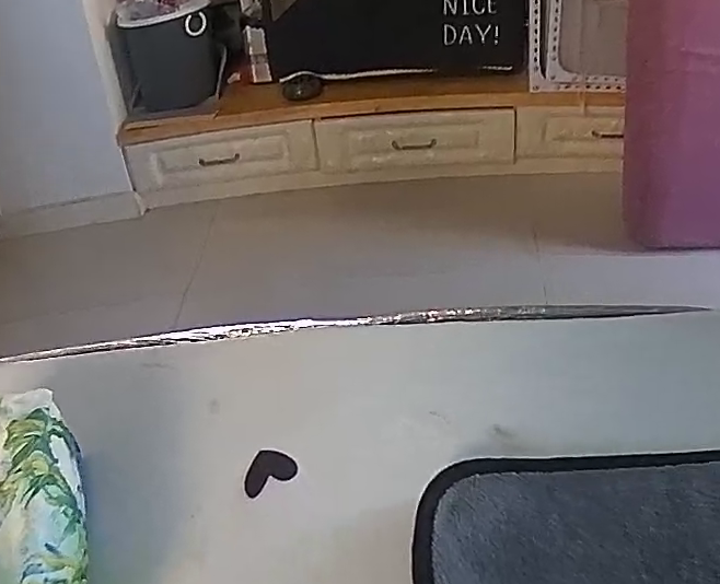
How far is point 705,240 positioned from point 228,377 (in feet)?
4.925

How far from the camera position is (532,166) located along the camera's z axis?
1976mm

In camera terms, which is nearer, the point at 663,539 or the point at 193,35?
the point at 663,539

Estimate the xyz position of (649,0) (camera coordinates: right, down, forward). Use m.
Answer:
(0.532, -0.609, 1.494)

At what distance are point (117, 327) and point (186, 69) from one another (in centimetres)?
66.9

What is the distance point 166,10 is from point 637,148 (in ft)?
3.774

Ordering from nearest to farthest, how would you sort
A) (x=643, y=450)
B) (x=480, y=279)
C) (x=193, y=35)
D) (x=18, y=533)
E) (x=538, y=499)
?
1. (x=18, y=533)
2. (x=538, y=499)
3. (x=643, y=450)
4. (x=480, y=279)
5. (x=193, y=35)

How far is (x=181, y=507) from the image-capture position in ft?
1.299

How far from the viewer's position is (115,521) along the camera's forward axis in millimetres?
396

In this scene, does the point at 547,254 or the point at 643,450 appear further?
the point at 547,254

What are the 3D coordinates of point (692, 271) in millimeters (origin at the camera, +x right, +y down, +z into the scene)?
(704, -64, 1664)

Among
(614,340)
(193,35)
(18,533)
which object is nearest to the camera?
(18,533)

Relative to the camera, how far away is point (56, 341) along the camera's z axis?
1765mm

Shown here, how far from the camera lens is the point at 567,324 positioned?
46.6 cm

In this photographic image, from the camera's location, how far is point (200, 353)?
1.605 feet

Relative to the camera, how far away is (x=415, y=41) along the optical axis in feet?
6.217

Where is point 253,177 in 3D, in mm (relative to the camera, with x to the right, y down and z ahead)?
(-273, -294, 2053)

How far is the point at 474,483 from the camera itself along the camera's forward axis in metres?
0.364

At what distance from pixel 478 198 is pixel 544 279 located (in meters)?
0.357

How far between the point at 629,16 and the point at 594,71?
0.244 metres

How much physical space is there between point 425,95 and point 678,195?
63.8 centimetres

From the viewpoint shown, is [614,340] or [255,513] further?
[614,340]

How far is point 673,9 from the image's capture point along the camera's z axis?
1466 millimetres
